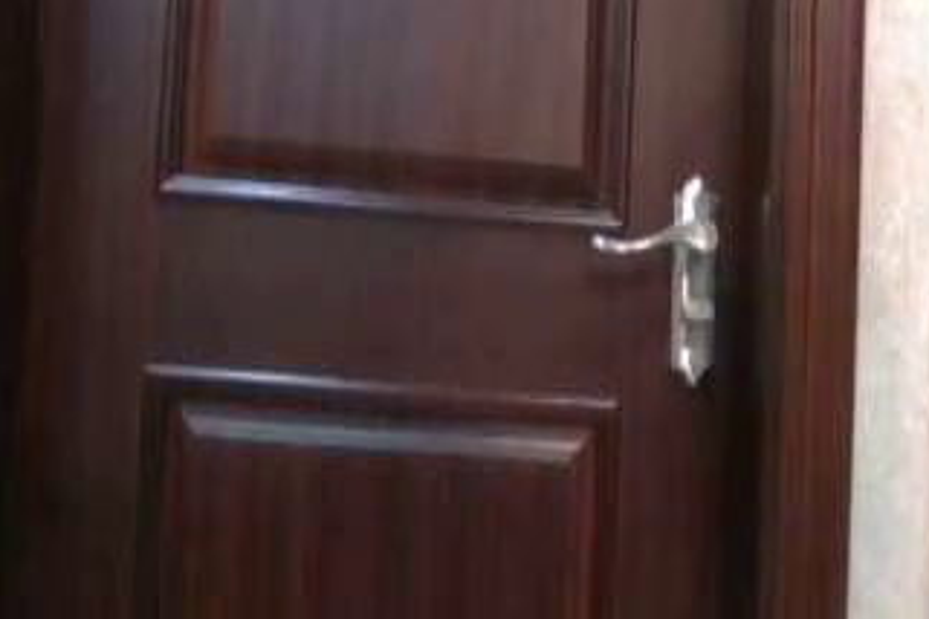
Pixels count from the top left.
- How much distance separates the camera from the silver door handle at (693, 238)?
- 90.5cm
